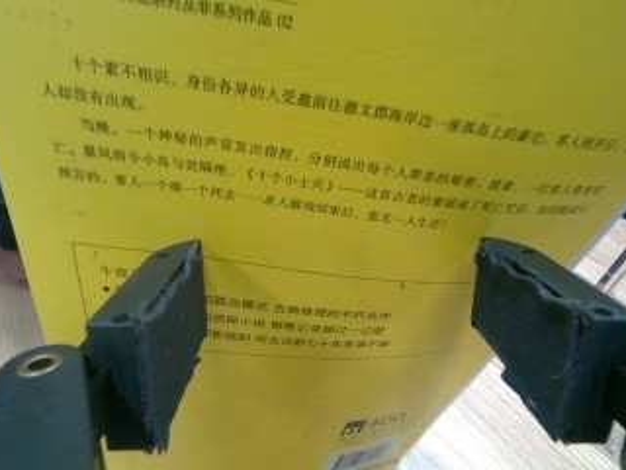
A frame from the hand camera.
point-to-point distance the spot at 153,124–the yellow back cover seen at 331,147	3.9 cm
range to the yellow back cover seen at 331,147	9.5 cm
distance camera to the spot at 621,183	10.9 cm
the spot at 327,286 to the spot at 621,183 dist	8.0 cm
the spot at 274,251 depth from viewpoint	11.0 cm
